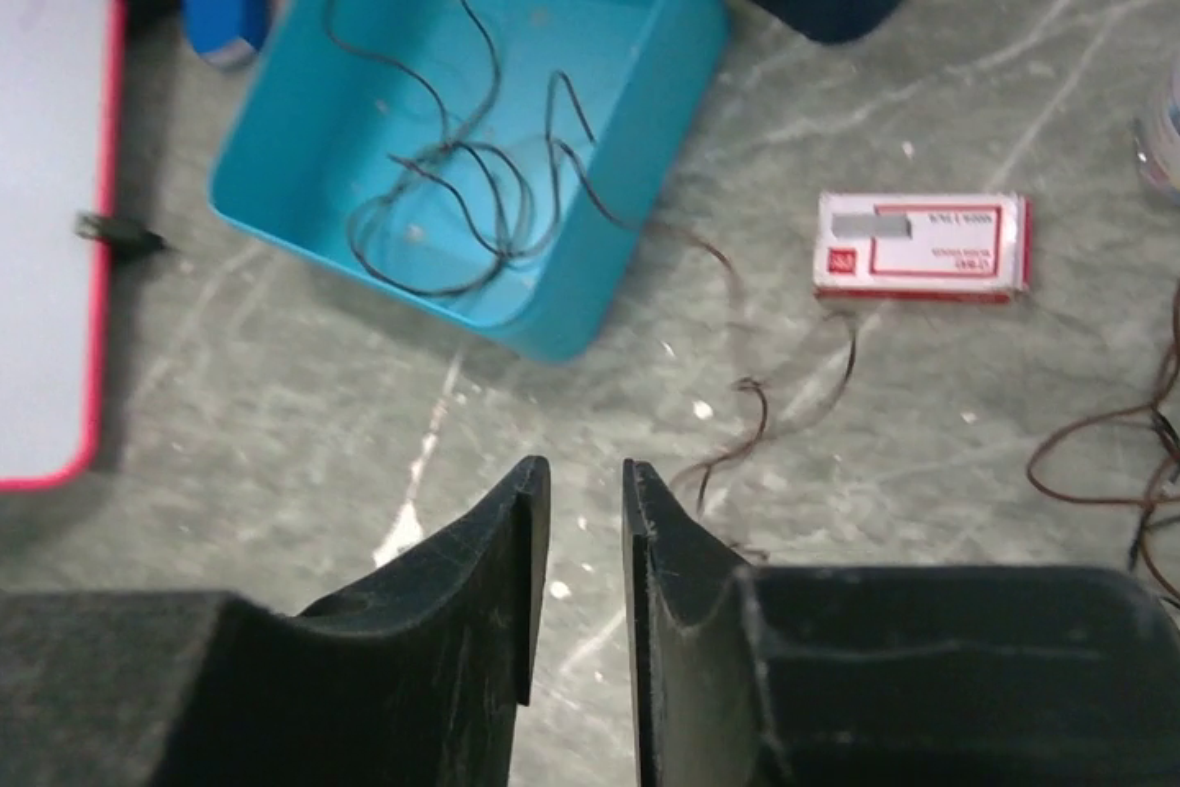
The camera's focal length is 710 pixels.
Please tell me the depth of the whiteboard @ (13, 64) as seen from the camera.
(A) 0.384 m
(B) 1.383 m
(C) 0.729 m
(A) 0.384 m
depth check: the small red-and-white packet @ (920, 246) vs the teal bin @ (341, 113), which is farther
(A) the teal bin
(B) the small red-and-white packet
(A) the teal bin
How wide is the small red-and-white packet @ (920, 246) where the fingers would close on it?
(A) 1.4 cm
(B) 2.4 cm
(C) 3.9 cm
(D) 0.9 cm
(C) 3.9 cm
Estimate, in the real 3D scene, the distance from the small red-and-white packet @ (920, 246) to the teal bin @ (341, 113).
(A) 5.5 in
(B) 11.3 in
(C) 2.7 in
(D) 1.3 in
(B) 11.3 in
